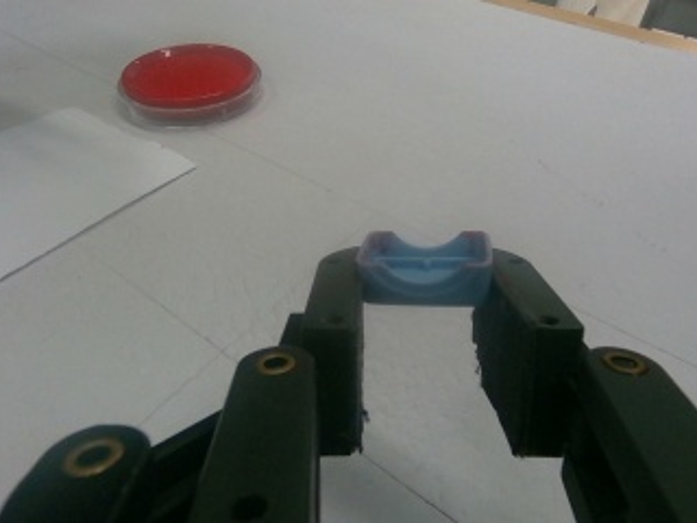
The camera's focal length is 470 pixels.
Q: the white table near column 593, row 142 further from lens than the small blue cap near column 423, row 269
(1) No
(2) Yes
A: (2) Yes
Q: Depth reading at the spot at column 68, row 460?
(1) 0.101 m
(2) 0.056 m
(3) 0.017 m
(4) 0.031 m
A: (2) 0.056 m
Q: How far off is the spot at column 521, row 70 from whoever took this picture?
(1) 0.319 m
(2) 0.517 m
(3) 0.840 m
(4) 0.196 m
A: (1) 0.319 m
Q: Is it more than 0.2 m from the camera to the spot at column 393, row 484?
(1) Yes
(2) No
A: (2) No
